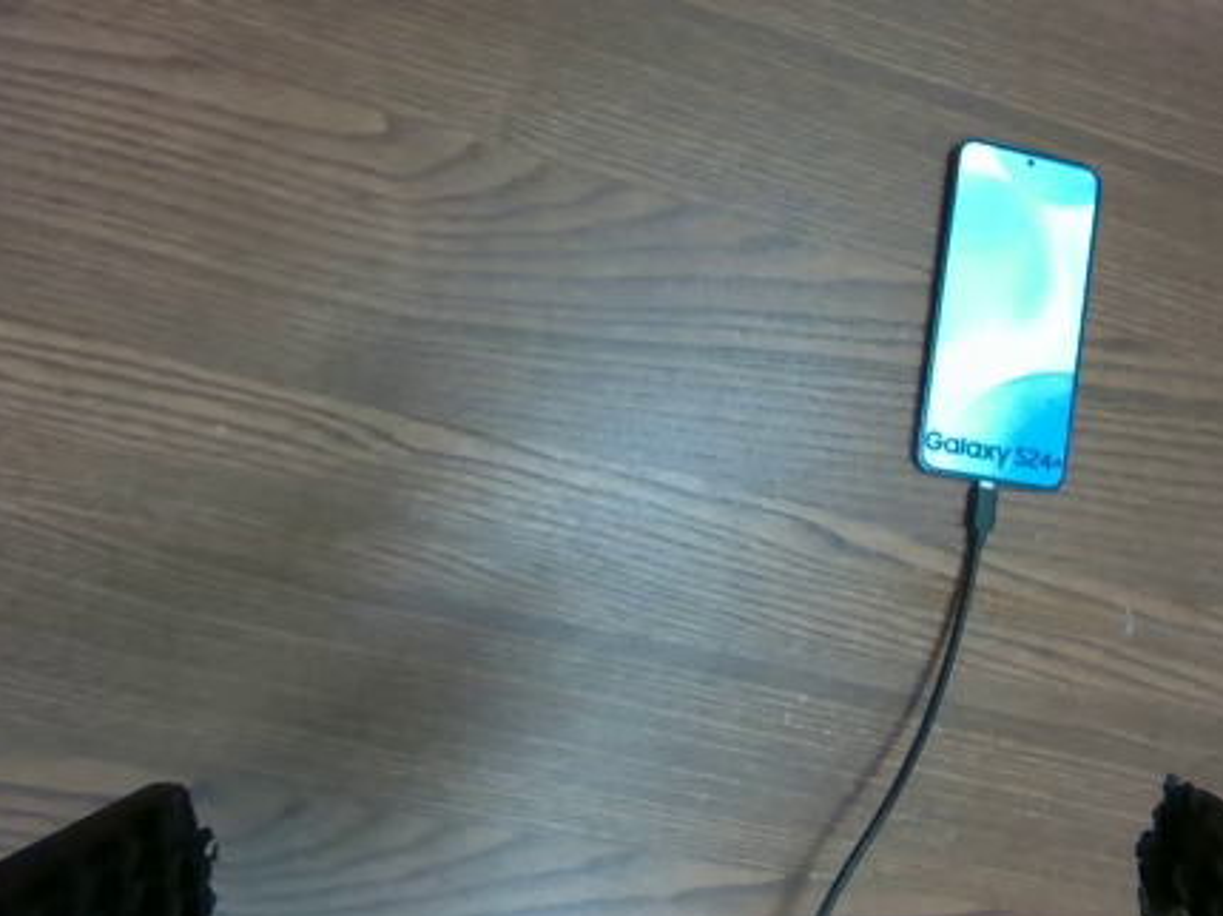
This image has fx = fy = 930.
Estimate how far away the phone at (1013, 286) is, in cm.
43.8
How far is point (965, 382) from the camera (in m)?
0.425
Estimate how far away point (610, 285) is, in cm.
40.3
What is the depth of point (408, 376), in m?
0.387
